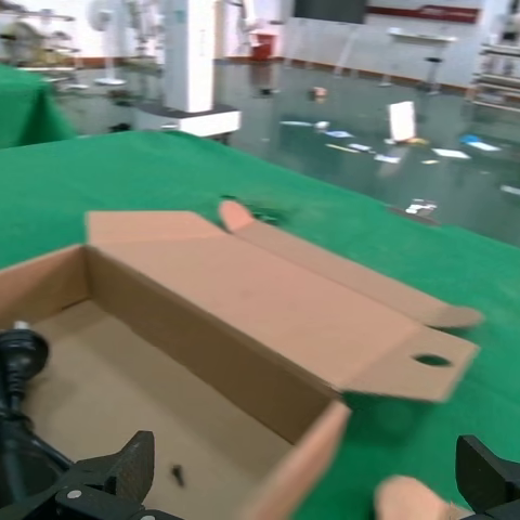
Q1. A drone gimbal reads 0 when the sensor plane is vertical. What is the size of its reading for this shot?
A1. 30°

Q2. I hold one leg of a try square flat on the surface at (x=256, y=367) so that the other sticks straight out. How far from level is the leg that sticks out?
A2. 7°

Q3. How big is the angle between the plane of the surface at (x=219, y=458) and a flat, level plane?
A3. 0°

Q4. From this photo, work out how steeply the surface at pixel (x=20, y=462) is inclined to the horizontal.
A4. 19°

